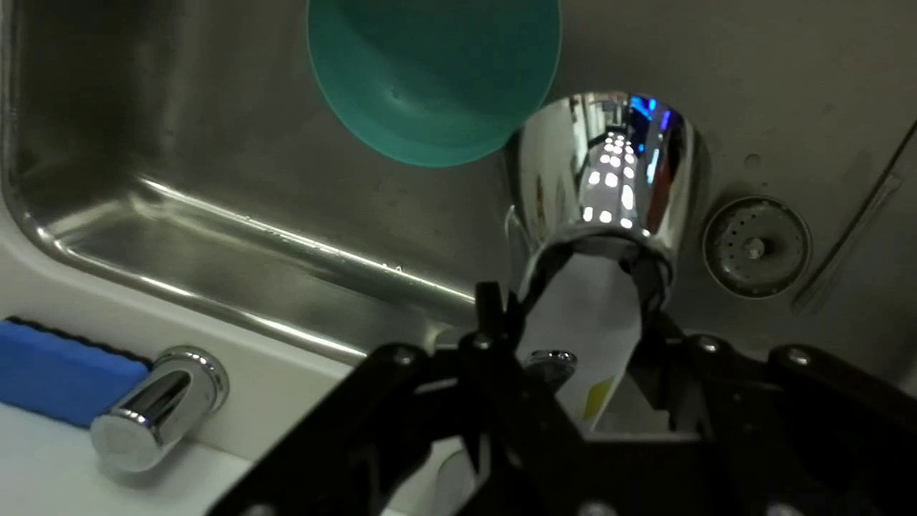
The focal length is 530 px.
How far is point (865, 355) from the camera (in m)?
0.462
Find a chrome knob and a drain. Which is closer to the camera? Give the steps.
Chrome knob: at (180, 395), depth ≈ 33.4 cm
Drain: at (756, 235), depth ≈ 41.6 cm
Comparison: 33.4 < 41.6
Closer to the camera: chrome knob
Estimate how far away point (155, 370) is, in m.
0.344
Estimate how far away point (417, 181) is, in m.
0.455
